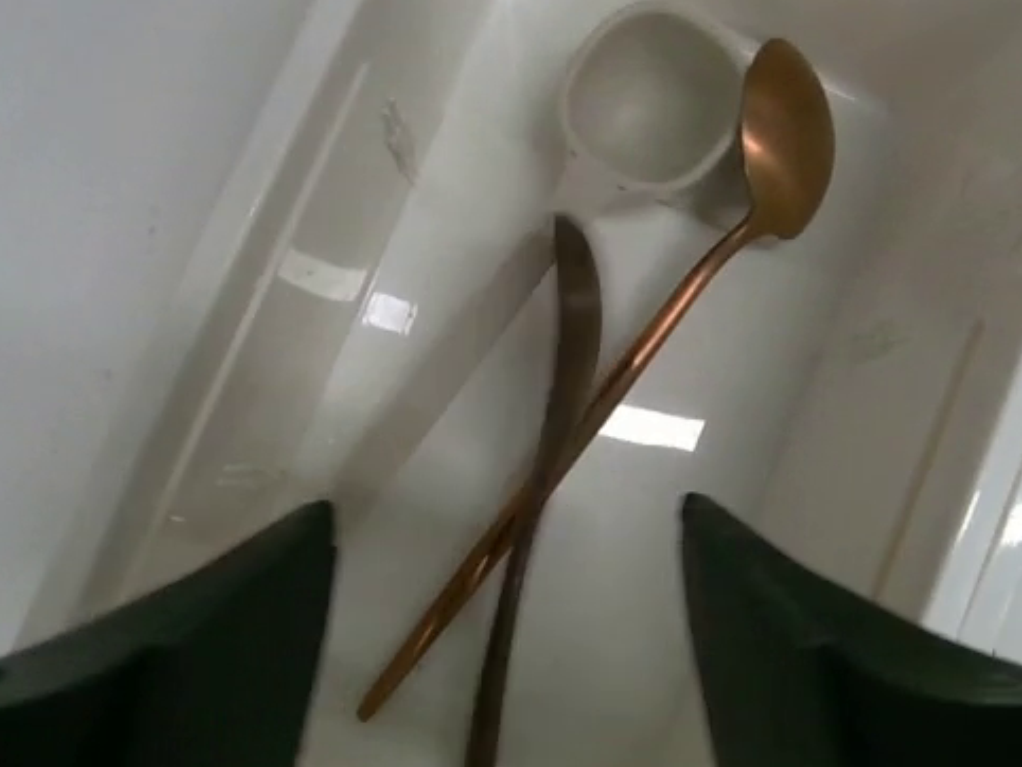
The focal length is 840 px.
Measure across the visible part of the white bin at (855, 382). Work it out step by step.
Actual span ~ 14.5 cm
Opposite edges: (218, 207), (1005, 505)
Span in the image = sqrt((1005 - 218)**2 + (505 - 207)**2) = 842 px
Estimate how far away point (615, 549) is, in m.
0.225
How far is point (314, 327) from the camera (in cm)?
19.2
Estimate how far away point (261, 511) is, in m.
0.209
